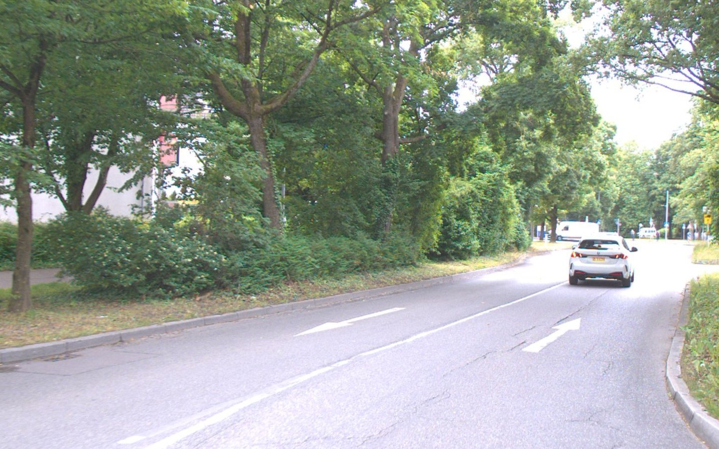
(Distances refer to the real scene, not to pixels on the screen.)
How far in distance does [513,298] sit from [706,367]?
31.9 feet

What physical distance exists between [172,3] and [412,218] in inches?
685

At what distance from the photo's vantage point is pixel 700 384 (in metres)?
7.61

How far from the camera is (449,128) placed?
26.6m

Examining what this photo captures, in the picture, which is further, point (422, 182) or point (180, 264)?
point (422, 182)

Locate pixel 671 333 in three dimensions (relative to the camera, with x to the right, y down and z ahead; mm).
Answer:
(4860, 1616, 12438)

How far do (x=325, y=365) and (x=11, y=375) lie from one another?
10.8 ft

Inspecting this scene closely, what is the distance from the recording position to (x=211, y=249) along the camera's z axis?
48.8 ft

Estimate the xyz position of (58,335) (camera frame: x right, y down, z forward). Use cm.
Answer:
(-386, 135, 1041)

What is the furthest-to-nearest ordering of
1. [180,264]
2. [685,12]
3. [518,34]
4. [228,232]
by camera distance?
[518,34], [228,232], [180,264], [685,12]

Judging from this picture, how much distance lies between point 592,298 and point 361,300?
215 inches

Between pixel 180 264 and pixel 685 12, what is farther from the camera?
pixel 180 264

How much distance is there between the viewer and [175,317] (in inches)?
496

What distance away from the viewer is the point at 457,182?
109 feet

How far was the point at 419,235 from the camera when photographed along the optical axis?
1064 inches

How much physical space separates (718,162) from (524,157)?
15.1 metres

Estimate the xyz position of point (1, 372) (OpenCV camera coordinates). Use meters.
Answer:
(-3.79, 1.49, 8.61)

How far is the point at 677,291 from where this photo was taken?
2113 cm

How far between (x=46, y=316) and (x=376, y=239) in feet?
38.6

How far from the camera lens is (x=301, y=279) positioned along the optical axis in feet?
58.1

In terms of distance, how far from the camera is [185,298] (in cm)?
1420

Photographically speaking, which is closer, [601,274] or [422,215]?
[601,274]

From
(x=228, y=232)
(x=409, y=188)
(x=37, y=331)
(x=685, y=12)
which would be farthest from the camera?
(x=409, y=188)
